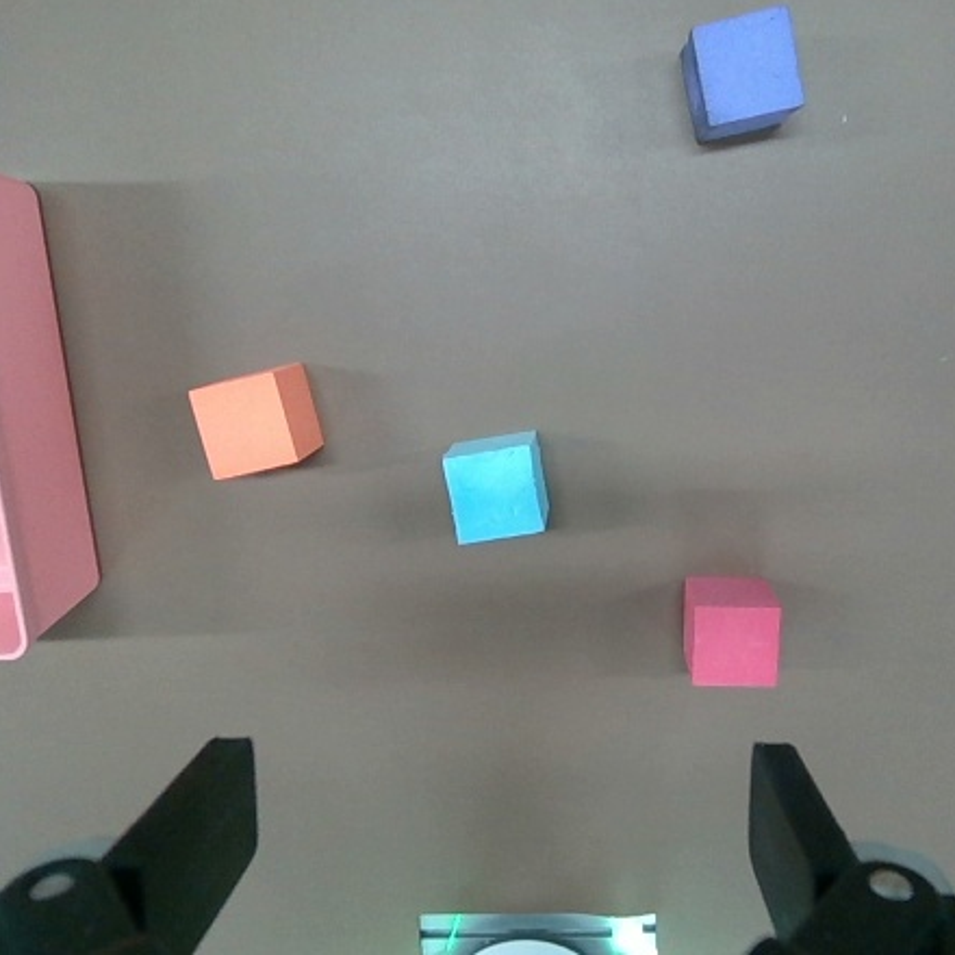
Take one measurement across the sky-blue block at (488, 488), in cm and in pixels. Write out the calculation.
Physical size: about 6.2 cm
Opposite edges: (450, 495), (544, 480)
Size in the image = sqrt((544 - 450)^2 + (495 - 480)^2) = 95 px
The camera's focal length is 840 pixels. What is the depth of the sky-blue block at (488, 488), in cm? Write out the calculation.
Depth = focal length * physical size / size in the image = 840 * 6.2 / 95 = 54.8 cm
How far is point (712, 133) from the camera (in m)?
0.537
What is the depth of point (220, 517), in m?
0.628
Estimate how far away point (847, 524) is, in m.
0.614
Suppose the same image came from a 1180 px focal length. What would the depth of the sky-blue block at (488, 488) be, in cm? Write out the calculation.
Depth = focal length * physical size / size in the image = 1180 * 6.2 / 95 = 77.0 cm
